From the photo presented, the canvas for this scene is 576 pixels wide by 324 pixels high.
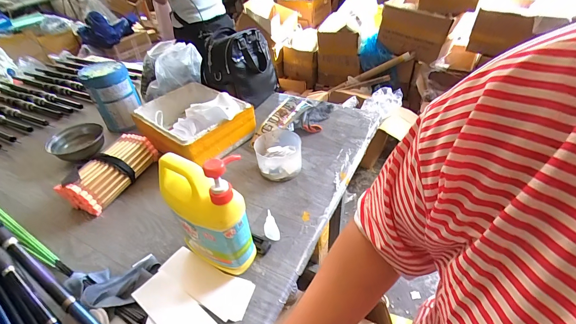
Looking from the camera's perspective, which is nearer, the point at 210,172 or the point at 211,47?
the point at 210,172

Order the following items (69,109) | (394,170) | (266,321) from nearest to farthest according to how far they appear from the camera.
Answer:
1. (394,170)
2. (266,321)
3. (69,109)

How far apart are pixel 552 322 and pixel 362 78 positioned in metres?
2.40

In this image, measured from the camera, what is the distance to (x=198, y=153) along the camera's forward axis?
73.8 cm

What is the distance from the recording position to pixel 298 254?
565 millimetres

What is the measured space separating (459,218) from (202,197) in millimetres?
330

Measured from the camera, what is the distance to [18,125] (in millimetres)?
1007

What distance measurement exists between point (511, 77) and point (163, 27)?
6.243 ft

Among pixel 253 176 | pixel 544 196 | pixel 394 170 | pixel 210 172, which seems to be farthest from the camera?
pixel 253 176

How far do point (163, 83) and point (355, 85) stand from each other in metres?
1.68

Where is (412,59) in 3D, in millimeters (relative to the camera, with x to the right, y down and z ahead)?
(909, -748, 2138)

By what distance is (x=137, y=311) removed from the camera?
0.49m

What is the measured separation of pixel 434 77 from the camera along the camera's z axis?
2051 millimetres

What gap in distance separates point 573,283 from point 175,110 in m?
0.96

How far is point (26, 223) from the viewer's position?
0.68 metres

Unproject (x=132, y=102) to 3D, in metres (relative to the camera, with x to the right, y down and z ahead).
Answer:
(-0.496, -0.191, 0.936)

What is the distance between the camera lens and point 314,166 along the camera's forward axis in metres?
0.76

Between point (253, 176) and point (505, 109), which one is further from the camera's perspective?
point (253, 176)

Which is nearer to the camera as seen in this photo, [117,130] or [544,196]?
[544,196]

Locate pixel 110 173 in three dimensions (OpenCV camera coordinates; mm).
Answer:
(-423, 27, 699)

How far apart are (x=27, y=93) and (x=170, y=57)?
65.6 cm

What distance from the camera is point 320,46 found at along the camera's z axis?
106.61 inches

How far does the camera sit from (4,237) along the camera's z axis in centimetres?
47.6
